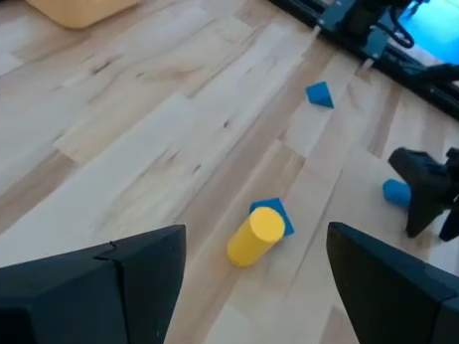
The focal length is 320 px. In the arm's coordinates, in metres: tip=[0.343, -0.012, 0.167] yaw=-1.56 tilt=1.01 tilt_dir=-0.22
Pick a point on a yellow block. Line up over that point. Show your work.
Yellow block: pixel (255, 239)
Where the gripper would land: (164, 333)
Offset right in the picture ≈ 0.054 m
Offset up in the picture ≈ 0.061 m
Picture right, in the arm's axes = (cos(yaw), sin(yaw)) = (cos(-1.56), sin(-1.56)) = (0.011, -1.000)
Picture up, in the arm's axes = (-sin(yaw), cos(yaw)) = (1.000, 0.011)
Move = offset right * picture right + offset up * picture up = 0.054 * (0.011, -1.000) + 0.061 * (1.000, 0.011) = (0.062, -0.053) m
Goal = tip + move = (0.343, -0.012) + (0.062, -0.053) = (0.405, -0.065) m
Distance to move = sqrt(0.062^2 + (-0.053)^2) = 0.082 m
Lined up before the move (within 0.02 m)? 0.082 >= 0.02, so no
